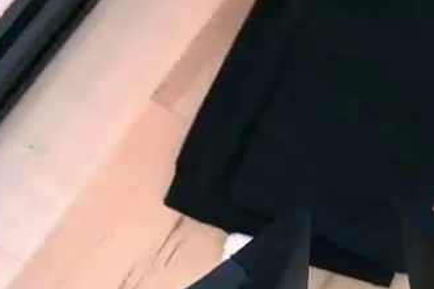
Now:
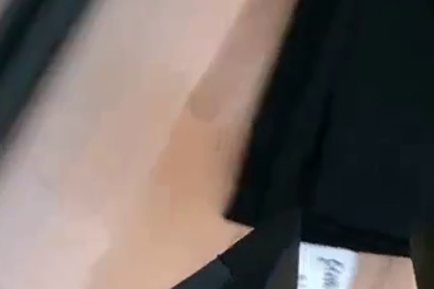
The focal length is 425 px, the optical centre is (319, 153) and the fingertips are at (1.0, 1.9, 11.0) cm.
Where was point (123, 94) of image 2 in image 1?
[102, 83]
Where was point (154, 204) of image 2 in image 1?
[110, 182]
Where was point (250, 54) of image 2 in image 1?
[211, 52]
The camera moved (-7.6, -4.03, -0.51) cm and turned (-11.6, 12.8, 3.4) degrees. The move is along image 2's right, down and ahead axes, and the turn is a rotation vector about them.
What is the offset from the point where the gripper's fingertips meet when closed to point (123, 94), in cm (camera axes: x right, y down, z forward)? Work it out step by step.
In image 1: (102, 83)
Lens distortion: small
With the camera's turn undone = (102, 83) rotated by (11.6, -12.8, -3.4) degrees = (-63, -11)
Parallax in x = -63 - 123 = -186 px
Pixels from centre = -63 - 319 = -382 px
Depth = (focal length * move right - pixels from centre * move ahead) / parallax = (425 * (-7.6) - (-382) * (-0.51)) / (-186) = (-3230 - 194.82) / (-186) = -3424.82 / (-186) = 18.4 cm
Right of the camera = (x - centre x) * depth / focal length = (123 - 319) * 18.4 / 425 = -8.5 cm
Down from the camera = (y - centre y) * depth / focal length = (94 - 153) * 18.4 / 425 = -2.6 cm
Offset = (right, down, depth) - fingertips = (-8.5, -2.6, 18.4) - (1.0, 1.9, 11.0) = (-9.5, -4.5, 7.4) cm
Between the fingers? no
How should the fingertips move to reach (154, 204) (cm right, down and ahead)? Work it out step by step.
In image 1: (110, 182)
Lens distortion: small
With the camera's turn undone = (110, 182) rotated by (11.6, -12.8, -3.4) degrees = (-26, 111)
Parallax in x = -26 - 154 = -180 px
Pixels from centre = -26 - 319 = -345 px
Depth = (focal length * move right - pixels from centre * move ahead) / parallax = (425 * (-7.6) - (-345) * (-0.51)) / (-180) = (-3230 - 175.95) / (-180) = -3405.95 / (-180) = 18.9 cm
Right of the camera = (x - centre x) * depth / focal length = (154 - 319) * 18.9 / 425 = -7.3 cm
Down from the camera = (y - centre y) * depth / focal length = (204 - 153) * 18.9 / 425 = 2.3 cm
Offset = (right, down, depth) - fingertips = (-7.3, 2.3, 18.9) - (1.0, 1.9, 11.0) = (-8.3, 0.4, 7.9) cm
Between the fingers? no
